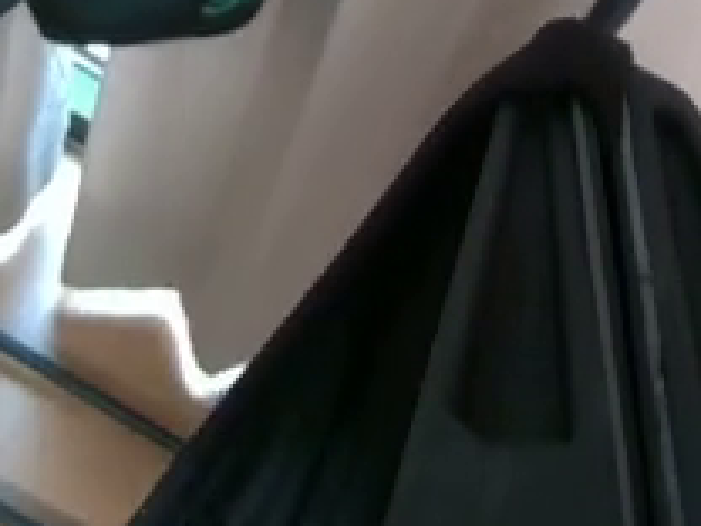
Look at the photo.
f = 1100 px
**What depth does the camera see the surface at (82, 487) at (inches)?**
~53.5in

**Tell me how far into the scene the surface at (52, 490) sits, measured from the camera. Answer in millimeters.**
~1348mm

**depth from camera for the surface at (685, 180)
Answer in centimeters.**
~10.7cm

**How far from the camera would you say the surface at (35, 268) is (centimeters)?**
~147.6cm

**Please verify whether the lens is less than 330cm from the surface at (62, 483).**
Yes

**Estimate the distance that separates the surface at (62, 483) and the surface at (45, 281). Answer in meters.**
~0.264m

